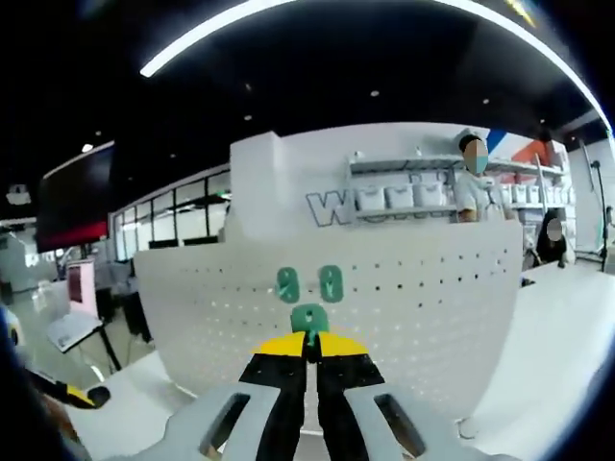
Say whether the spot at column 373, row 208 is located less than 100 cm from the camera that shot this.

No.

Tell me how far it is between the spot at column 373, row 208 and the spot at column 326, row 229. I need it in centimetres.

The distance is about 86.7 cm.

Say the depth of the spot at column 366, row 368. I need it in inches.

About 2.6 in.

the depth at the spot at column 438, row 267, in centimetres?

The camera is 19.7 cm from the spot at column 438, row 267.

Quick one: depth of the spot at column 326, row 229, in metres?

Around 2.723 m.

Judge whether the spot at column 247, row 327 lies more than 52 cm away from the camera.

No.

